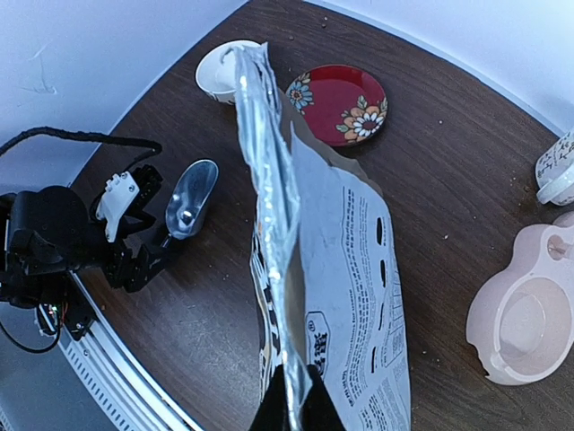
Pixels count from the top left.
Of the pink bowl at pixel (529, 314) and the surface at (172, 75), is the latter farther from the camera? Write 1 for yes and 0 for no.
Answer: 1
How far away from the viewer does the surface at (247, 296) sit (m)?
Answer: 0.386 m.
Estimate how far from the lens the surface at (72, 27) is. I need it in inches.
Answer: 14.4 in.
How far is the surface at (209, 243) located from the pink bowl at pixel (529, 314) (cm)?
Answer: 46.1 cm.
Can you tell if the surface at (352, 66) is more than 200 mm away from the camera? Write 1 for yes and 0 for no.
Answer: 1
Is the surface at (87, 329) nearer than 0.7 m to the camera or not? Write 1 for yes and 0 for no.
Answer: 1
